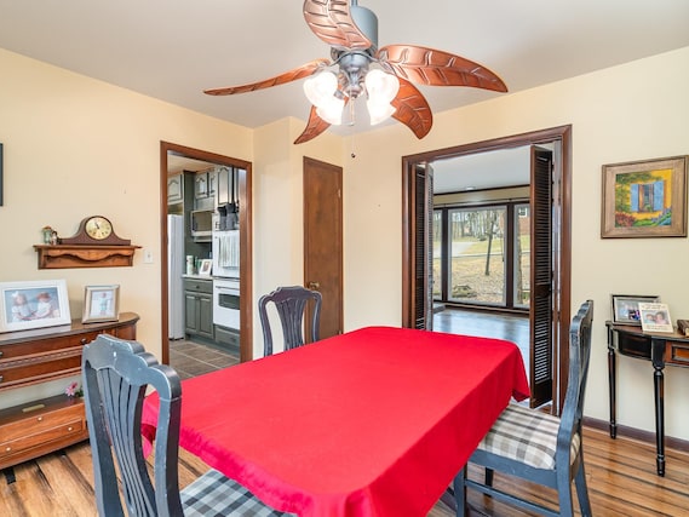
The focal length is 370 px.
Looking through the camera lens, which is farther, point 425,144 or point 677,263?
point 425,144

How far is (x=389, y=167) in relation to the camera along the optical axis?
3736 millimetres

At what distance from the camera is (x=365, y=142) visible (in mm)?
3918

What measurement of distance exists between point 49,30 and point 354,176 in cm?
265

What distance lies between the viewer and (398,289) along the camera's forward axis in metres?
3.67

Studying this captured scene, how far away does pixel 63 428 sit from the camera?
2.27m

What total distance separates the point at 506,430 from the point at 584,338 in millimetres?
492

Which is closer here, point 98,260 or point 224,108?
point 98,260

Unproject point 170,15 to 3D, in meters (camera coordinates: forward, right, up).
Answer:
(1.96, -0.92, 1.28)

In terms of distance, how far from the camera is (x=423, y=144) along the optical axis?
3495 mm

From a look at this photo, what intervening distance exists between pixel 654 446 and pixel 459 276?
599 cm

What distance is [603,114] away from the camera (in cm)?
261

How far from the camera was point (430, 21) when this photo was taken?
79.6 inches

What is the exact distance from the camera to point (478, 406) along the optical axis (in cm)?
136

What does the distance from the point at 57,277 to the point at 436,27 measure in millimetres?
2874

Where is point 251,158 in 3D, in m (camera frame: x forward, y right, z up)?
(3.80, -0.95, 1.02)

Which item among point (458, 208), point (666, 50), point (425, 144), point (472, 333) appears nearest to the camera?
point (666, 50)

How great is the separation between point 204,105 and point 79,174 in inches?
44.4

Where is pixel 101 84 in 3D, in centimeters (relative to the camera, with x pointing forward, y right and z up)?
(270, -177, 127)

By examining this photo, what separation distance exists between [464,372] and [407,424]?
56 centimetres

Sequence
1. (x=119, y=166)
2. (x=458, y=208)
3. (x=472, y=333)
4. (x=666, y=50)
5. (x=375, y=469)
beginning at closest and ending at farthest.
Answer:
(x=375, y=469) < (x=666, y=50) < (x=119, y=166) < (x=472, y=333) < (x=458, y=208)

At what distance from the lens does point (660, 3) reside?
6.21 ft
